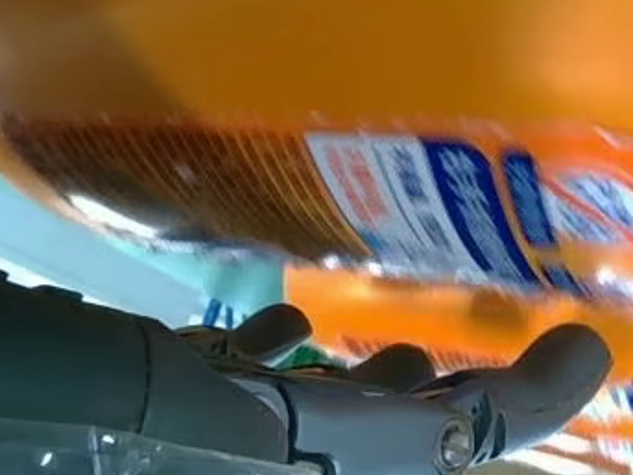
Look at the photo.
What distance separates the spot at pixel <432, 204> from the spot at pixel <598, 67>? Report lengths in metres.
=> 0.03
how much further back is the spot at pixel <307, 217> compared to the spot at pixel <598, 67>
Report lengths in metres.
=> 0.04
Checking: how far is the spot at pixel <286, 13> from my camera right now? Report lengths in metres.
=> 0.09
